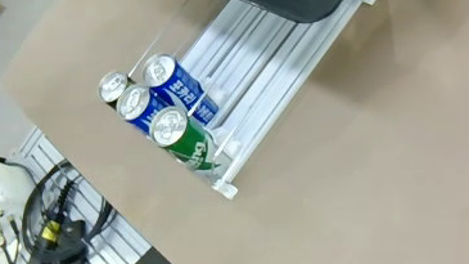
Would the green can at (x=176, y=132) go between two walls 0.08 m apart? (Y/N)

Y

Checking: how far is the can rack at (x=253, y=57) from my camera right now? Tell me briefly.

0.716 m.

